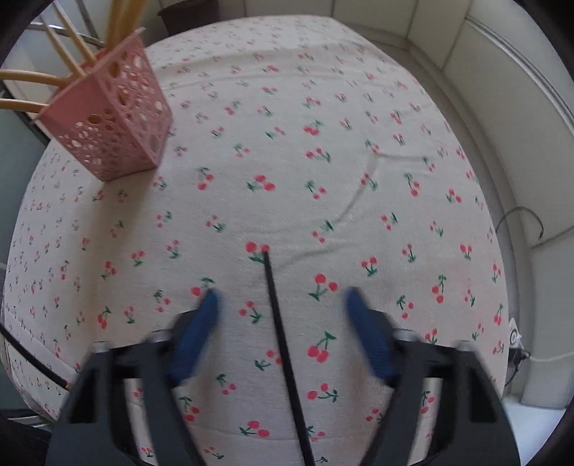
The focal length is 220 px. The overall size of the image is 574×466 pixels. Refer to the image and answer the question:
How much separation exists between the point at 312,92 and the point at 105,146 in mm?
181

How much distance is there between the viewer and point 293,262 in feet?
0.405

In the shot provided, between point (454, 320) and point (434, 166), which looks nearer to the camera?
point (454, 320)

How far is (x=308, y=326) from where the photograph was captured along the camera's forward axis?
0.368 ft

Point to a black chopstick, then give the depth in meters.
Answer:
(283,344), 0.109 meters

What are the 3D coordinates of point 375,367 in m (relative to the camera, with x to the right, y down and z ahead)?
(0.036, 0.052, 0.070)

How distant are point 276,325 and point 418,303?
87 millimetres

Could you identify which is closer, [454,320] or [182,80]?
[454,320]

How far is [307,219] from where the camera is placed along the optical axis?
0.432ft

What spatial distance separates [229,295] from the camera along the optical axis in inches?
4.65

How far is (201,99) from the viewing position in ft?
0.573

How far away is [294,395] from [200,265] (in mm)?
92

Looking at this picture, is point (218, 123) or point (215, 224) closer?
point (215, 224)

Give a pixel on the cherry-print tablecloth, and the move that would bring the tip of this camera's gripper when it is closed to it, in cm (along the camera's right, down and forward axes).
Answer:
(323, 108), offset (3.3, -14.7, 3.5)

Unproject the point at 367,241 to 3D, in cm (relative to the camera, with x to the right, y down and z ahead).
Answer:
(5.1, 0.3, 12.7)

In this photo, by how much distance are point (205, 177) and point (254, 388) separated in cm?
13.8

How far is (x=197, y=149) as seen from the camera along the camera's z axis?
0.153m

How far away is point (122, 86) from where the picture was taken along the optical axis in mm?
85

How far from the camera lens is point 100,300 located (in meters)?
0.116
